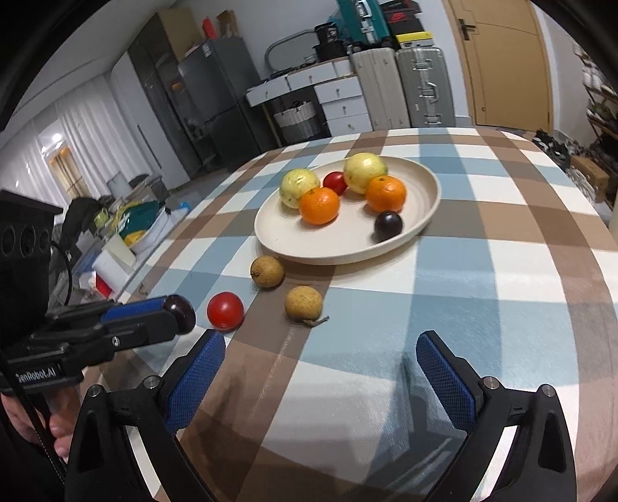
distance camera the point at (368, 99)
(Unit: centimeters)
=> 140.5 centimeters
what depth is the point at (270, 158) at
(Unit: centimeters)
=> 53.0 centimeters
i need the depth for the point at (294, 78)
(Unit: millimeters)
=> 1407 millimeters
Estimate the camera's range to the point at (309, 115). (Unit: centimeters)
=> 169.1 centimeters
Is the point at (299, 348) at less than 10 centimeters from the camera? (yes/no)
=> No
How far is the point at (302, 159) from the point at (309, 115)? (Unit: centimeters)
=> 163.0 centimeters
